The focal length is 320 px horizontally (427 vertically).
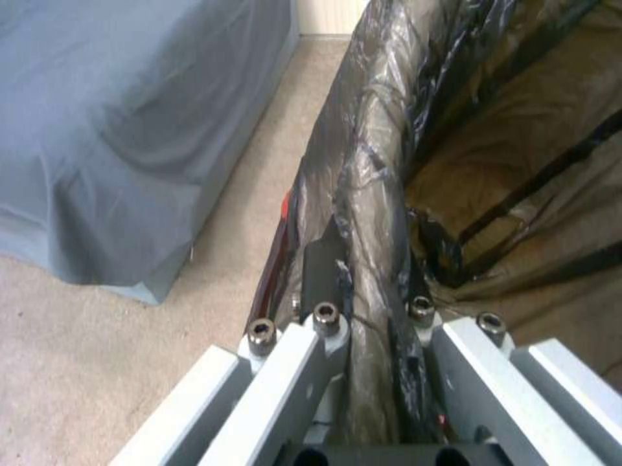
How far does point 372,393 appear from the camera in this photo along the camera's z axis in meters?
0.10

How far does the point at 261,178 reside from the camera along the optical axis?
2.336 ft

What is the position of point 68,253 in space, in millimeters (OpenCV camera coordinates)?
(-300, 16, 383)

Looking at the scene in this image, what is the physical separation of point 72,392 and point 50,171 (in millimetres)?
319

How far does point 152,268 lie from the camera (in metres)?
0.46

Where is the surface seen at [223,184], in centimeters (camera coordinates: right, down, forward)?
(-19.3, -8.2, 67.7)

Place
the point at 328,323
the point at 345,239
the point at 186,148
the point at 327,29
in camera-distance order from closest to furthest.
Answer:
the point at 328,323
the point at 345,239
the point at 186,148
the point at 327,29

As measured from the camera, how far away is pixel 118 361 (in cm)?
53.6

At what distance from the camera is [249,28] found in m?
0.64

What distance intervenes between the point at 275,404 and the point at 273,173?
26.05 inches

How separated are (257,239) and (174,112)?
23.2 centimetres

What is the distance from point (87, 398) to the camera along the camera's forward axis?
511 mm

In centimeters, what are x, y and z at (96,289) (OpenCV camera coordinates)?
(-43.4, 8.0, 62.6)

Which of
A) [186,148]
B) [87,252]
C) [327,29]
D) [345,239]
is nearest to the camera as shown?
[345,239]

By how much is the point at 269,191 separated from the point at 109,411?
410mm

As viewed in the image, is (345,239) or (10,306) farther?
(10,306)

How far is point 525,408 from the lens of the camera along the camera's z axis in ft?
0.23

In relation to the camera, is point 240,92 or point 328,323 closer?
point 328,323

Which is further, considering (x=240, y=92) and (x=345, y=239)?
(x=240, y=92)

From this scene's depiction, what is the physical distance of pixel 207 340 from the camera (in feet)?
1.75

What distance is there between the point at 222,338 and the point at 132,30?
1.267 ft

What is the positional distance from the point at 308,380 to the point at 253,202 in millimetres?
611

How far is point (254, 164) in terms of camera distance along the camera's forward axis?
0.74 m
